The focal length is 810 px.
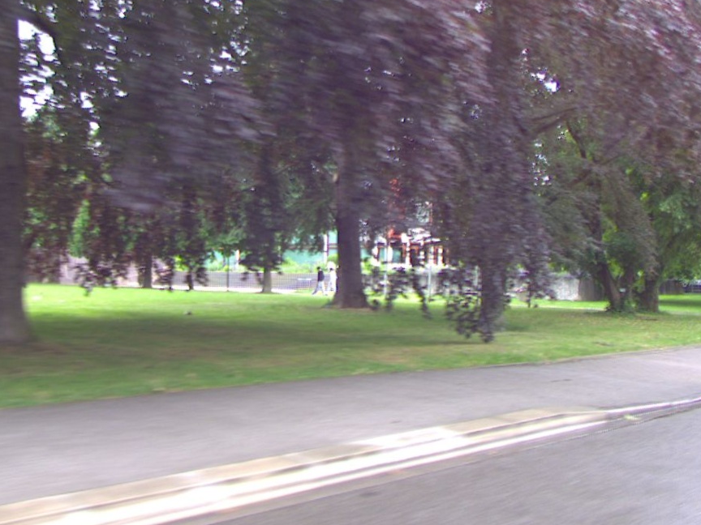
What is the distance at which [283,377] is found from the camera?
1030 cm

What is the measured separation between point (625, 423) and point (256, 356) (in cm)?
499

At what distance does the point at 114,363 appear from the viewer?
1035 cm

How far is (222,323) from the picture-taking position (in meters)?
18.5

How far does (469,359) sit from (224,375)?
5.24 metres

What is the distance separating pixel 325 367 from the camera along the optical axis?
11.3 metres

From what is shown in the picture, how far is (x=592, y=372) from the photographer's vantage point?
13.6 metres

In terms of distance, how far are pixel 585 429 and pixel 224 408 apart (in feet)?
12.8

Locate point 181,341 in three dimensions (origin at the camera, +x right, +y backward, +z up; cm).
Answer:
(-292, -1363, -131)

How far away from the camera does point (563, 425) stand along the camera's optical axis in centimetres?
896

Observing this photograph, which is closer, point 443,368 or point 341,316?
point 443,368

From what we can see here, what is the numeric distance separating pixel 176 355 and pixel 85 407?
13.5ft

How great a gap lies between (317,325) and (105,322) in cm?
506

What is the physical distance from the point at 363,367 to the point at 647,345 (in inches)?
354

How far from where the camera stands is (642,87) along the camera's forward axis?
445 inches

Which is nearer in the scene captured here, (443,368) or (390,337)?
(443,368)

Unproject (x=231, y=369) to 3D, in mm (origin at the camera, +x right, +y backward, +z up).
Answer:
(-1561, -10368, -1343)

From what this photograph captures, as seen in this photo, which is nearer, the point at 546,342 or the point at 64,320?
the point at 546,342

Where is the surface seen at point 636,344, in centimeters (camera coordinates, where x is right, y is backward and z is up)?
(587, -1804, -168)

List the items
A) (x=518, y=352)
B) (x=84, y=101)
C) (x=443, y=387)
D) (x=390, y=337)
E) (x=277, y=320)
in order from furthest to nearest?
1. (x=277, y=320)
2. (x=390, y=337)
3. (x=518, y=352)
4. (x=443, y=387)
5. (x=84, y=101)

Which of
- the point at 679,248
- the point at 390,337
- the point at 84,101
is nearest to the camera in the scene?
the point at 84,101

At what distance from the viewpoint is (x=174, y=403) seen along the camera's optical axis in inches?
311

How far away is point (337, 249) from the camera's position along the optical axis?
29072 mm
